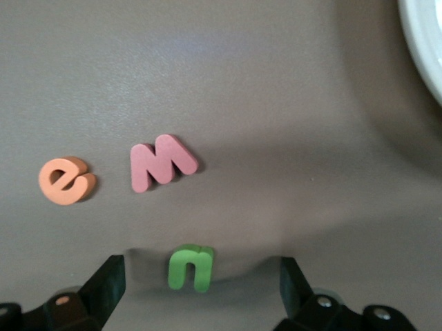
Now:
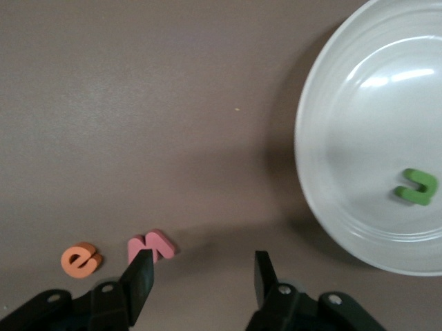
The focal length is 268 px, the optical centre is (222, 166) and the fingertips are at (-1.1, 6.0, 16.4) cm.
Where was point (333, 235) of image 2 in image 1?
out of view
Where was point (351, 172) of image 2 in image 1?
out of view
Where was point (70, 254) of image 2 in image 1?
[51, 170]
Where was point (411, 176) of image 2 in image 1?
out of view
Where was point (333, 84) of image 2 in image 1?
out of view
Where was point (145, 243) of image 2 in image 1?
[155, 152]
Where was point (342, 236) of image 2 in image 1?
out of view
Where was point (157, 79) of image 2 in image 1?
out of view
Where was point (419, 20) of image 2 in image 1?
out of view
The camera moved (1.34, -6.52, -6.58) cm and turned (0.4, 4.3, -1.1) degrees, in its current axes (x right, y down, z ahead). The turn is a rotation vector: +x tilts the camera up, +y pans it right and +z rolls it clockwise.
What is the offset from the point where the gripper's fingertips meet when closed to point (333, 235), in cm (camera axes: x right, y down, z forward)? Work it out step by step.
Same point in image 1: out of view, so can't triangulate
Depth ≈ 18.0 cm
Right of the camera = (x - centre x) × depth / focal length = (333 - 222) × 18.0 / 268 = 7.5 cm
Down from the camera = (y - centre y) × depth / focal length = (235 - 166) × 18.0 / 268 = 4.6 cm
Offset = (right, down, depth) - fingertips = (7.5, 4.6, 18.0) - (-1.1, 6.0, 16.4) = (8.6, -1.4, 1.6) cm
Between the fingers? no
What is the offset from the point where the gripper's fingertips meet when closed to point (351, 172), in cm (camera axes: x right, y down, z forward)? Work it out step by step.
Same point in image 1: out of view, so can't triangulate
Depth ≈ 19.6 cm
Right of the camera = (x - centre x) × depth / focal length = (351 - 222) × 19.6 / 268 = 9.4 cm
Down from the camera = (y - centre y) × depth / focal length = (172 - 166) × 19.6 / 268 = 0.4 cm
Offset = (right, down, depth) - fingertips = (9.4, 0.4, 19.6) - (-1.1, 6.0, 16.4) = (10.5, -5.6, 3.2) cm
Between the fingers? no
